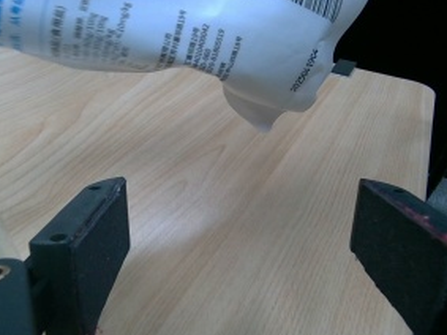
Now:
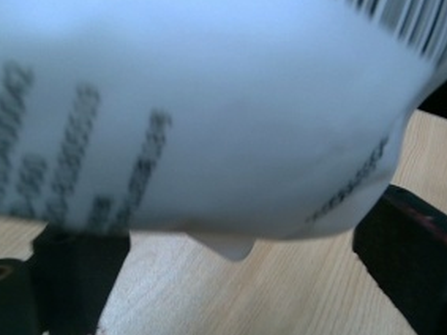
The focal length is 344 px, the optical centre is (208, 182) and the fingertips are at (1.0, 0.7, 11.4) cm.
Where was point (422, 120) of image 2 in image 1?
[393, 81]
